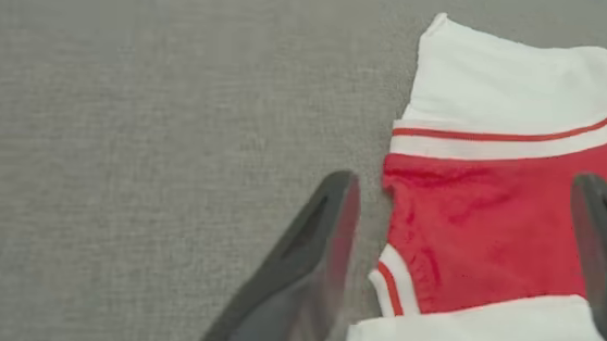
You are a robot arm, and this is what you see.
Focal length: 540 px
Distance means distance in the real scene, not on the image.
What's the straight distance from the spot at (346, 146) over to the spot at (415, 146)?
approx 34 mm
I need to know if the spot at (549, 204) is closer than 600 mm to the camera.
Yes.
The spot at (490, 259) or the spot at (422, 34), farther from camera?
The spot at (422, 34) sits farther back.
